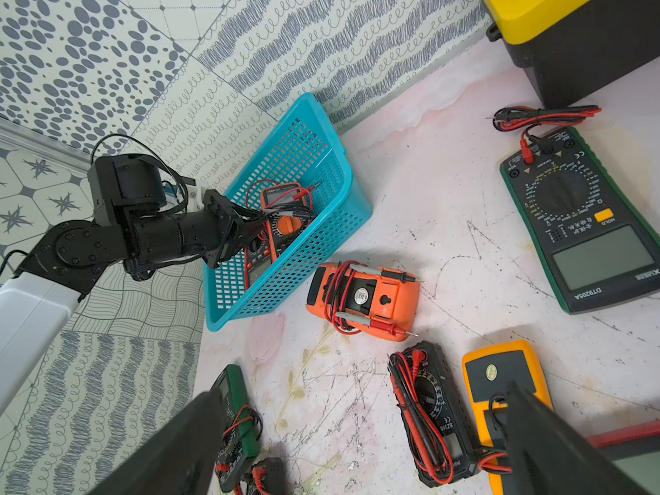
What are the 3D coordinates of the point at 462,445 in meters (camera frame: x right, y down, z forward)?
(0.127, 0.175, 0.281)

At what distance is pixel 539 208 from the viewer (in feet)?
0.939

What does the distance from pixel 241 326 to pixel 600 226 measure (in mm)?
609

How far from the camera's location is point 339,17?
442 millimetres

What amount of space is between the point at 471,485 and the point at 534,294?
18.8 cm

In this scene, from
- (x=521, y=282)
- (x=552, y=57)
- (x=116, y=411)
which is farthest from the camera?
(x=116, y=411)

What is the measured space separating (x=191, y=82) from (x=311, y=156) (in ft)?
0.786

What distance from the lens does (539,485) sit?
7.7cm

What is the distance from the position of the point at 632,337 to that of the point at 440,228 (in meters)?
0.212

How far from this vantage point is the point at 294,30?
0.461 meters

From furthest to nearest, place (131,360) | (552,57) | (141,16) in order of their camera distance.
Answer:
1. (131,360)
2. (141,16)
3. (552,57)

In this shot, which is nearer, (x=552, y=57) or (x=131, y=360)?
(x=552, y=57)

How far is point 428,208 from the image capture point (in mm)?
408

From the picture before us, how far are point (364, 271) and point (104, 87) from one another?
22.01 inches

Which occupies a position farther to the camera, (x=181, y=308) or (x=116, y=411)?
(x=181, y=308)

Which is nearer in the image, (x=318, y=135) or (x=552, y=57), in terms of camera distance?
(x=552, y=57)

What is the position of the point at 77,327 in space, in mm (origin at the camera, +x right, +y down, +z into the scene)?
(-486, 144, 640)

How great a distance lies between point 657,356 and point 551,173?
171 millimetres

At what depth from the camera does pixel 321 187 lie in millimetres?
590

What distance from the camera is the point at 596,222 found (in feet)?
0.815

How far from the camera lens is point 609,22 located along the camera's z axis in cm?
22.7

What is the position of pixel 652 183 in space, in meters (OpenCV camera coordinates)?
(0.298, -0.055, 0.247)

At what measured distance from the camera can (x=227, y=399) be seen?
558mm
